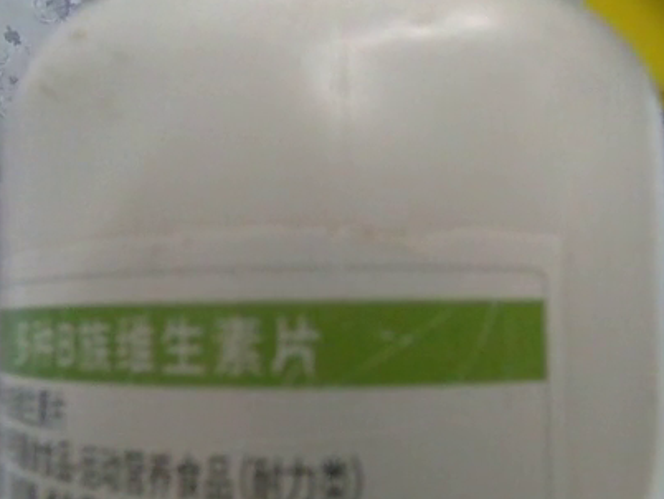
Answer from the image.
need distance the point at 218,141 to the point at 284,30
Measure in cm. No need to be exact.
1 cm
Compute the depth of the point at 104,172 in camera coordinates. Measure in cm. No need to be exact.
5 cm
The point at 218,141 is how far from the camera? Measure in cm. No need to be exact.
5 cm
